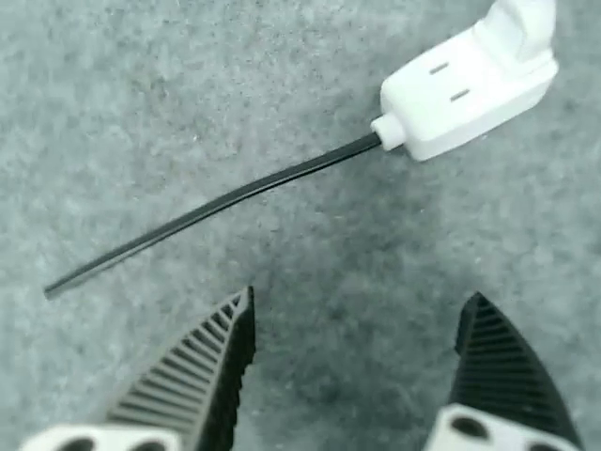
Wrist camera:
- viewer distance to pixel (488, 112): 13 cm
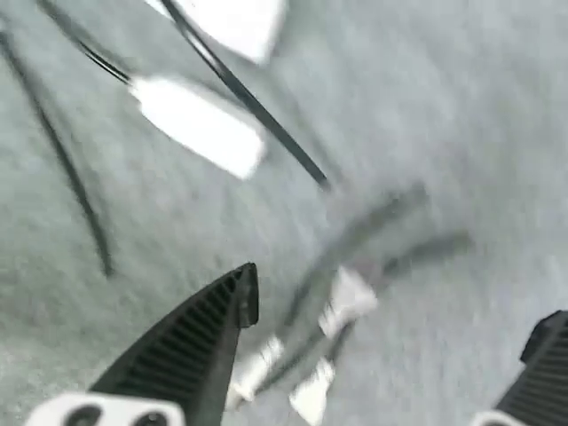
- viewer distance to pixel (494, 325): 28 cm
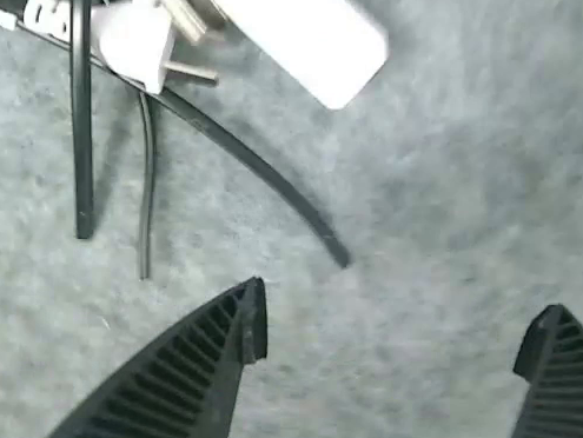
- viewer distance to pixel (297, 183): 18 cm
